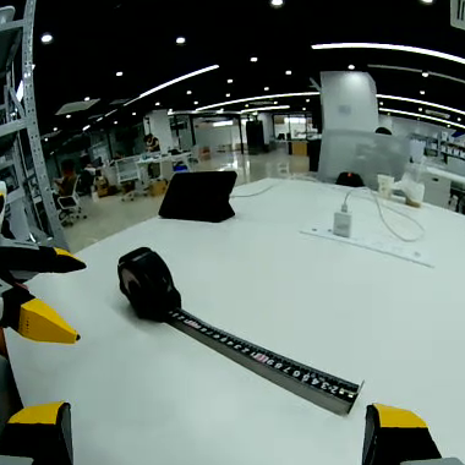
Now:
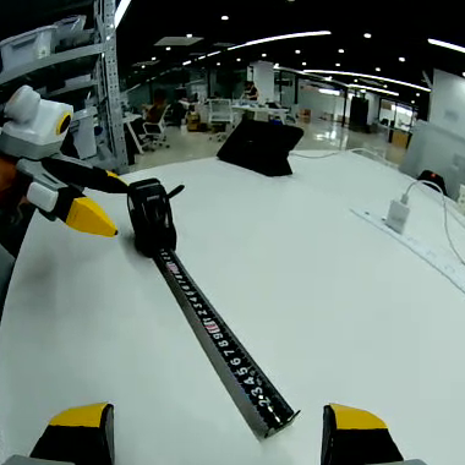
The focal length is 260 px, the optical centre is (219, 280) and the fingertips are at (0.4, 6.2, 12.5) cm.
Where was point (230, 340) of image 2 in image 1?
[282, 361]
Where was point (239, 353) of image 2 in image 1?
[294, 366]
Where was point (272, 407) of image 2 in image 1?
[342, 390]
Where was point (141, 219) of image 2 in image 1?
[142, 289]
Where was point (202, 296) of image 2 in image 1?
[235, 338]
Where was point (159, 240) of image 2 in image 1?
[165, 304]
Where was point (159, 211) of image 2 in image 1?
[164, 276]
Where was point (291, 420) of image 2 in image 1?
[359, 392]
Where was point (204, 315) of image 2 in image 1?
[248, 351]
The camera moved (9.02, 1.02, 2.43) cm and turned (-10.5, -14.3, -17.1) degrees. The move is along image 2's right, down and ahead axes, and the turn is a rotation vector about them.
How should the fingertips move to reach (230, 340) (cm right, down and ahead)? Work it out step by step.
Match in image 1: (282, 361)
Lens distortion: small
With the camera's turn undone = (282, 361) rotated by (10.5, 14.3, 17.1) degrees = (329, 341)
Parallax in x = 329 - 230 = 99 px
Pixels from centre = 329 - 219 = 110 px
Depth = (focal length · move right - pixels from centre · move ahead) / parallax = (260 · 9.02 - 110 · 2.43) / 99 = (2345.2 - 267.3) / 99 = 2077.9 / 99 = 21.0 cm
Right of the camera ≈ 1.0 cm
Down from the camera ≈ 5.0 cm
From the fingertips = (right, down, depth) - fingertips = (1.0, 5.0, 21.0) - (0.4, 6.2, 12.5) = (0.6, -1.2, 8.5) cm
Between the fingers? no
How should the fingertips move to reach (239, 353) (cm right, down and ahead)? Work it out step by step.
Match in image 1: (294, 366)
Lens distortion: small
With the camera's turn undone = (294, 366) rotated by (10.5, 14.3, 17.1) degrees = (340, 350)
Parallax in x = 340 - 239 = 101 px
Pixels from centre = 340 - 219 = 121 px
Depth = (focal length · move right - pixels from centre · move ahead) / parallax = (260 · 9.02 - 121 · 2.43) / 101 = (2345.2 - 294.03) / 101 = 2051.17 / 101 = 20.3 cm
Right of the camera ≈ 1.6 cm
Down from the camera ≈ 5.9 cm
From the fingertips = (right, down, depth) - fingertips = (1.6, 5.9, 20.3) - (0.4, 6.2, 12.5) = (1.2, -0.3, 7.8) cm
Between the fingers? no
